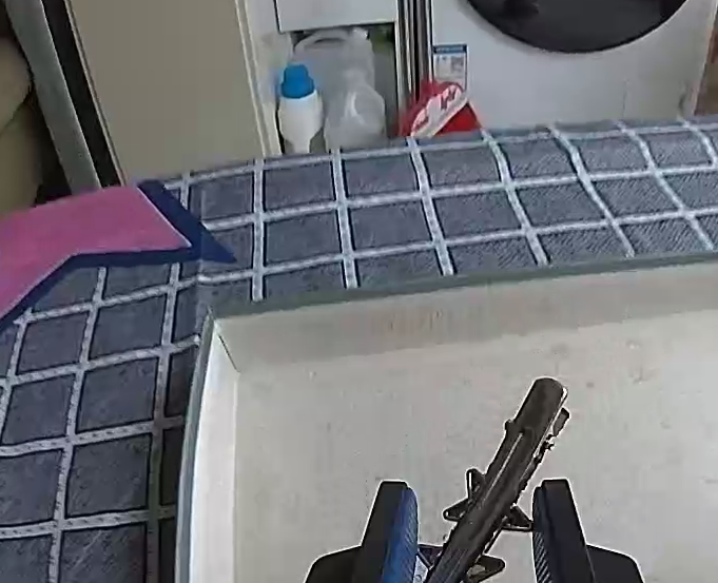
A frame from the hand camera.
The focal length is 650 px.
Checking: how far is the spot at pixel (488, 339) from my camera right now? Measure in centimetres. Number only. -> 25.4
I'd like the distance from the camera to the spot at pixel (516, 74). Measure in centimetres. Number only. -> 120.5
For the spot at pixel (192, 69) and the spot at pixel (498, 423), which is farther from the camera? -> spot at pixel (192, 69)
